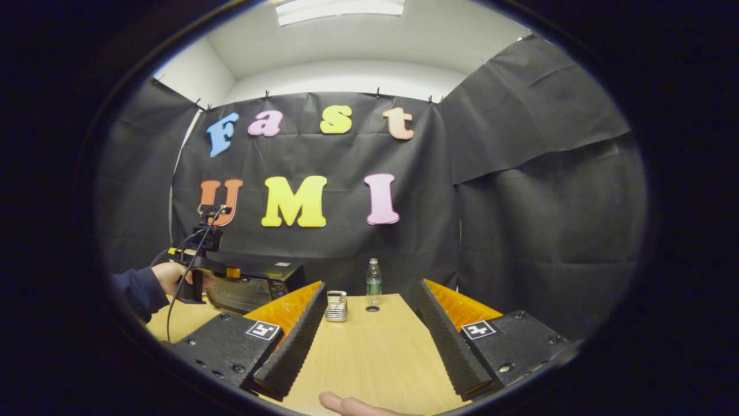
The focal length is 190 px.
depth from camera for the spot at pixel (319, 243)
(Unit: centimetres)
Depth: 90.5 cm.

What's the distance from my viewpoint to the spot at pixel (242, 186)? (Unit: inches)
33.3 in, roughly.

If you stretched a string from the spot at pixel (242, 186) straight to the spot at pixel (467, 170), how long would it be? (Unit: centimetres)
Straight line: 126.9 cm.

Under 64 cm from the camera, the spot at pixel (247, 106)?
No.

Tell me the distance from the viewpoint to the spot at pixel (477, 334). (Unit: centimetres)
The camera is 5.7 cm from the spot at pixel (477, 334).

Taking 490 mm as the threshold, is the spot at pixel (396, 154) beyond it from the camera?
Yes.

